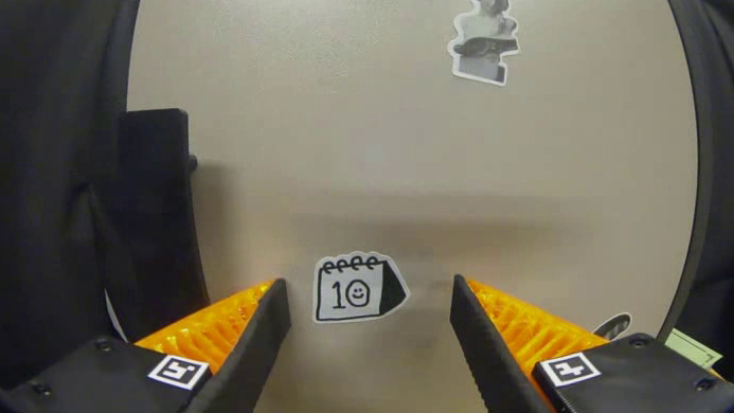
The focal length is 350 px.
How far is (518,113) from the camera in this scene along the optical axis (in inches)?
5.67

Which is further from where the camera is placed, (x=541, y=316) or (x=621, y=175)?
(x=621, y=175)

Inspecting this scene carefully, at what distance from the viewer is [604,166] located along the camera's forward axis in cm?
15.6

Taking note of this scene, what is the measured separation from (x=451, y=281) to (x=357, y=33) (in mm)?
139

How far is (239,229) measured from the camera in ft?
0.48

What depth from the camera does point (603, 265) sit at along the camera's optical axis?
171 millimetres

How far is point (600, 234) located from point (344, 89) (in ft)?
0.55

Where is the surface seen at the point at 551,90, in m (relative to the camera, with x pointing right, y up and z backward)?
(0.094, 0.062, -0.143)

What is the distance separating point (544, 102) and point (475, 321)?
0.12 meters

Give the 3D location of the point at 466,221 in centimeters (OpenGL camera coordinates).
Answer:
(4.6, -0.9, -15.3)

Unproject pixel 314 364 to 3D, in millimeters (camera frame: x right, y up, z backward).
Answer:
(-28, -100, -166)

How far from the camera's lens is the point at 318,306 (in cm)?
15.7

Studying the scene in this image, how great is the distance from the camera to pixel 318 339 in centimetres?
16.2

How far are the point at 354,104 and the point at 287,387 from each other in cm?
17.9

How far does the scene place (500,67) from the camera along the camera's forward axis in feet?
0.45

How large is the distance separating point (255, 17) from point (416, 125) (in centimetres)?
9.3

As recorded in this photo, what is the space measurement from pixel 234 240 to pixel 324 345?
0.08 meters

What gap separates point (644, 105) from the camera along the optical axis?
0.494 ft

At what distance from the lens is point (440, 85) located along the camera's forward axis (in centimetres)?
13.9

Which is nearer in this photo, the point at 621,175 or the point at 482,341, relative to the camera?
the point at 482,341

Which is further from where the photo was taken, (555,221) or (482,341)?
(555,221)
